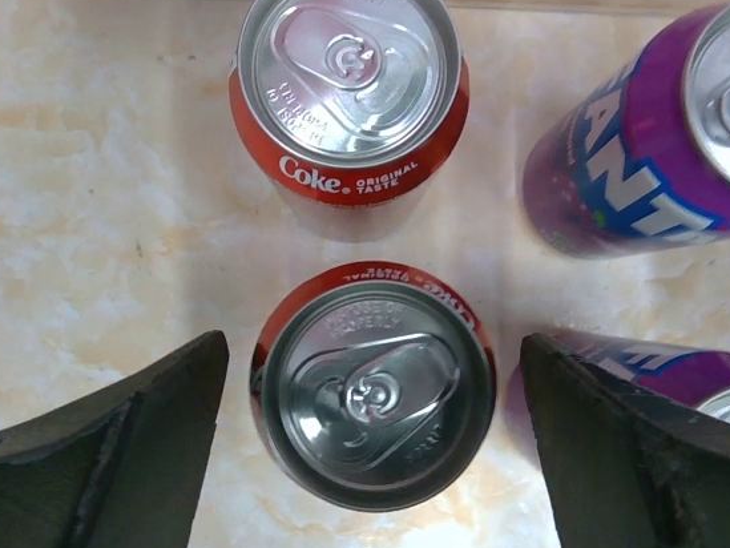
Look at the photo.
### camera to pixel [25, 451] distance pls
About 69 millimeters.

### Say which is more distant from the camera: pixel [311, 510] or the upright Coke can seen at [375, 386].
Pixel [311, 510].

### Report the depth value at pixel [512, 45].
About 244 millimeters.

